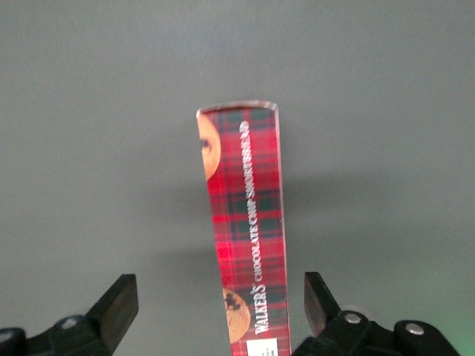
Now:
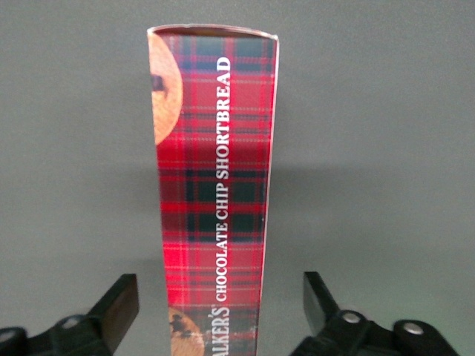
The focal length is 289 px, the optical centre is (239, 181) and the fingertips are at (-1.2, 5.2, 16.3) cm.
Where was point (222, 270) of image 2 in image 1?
[257, 259]
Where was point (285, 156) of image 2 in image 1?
[295, 171]
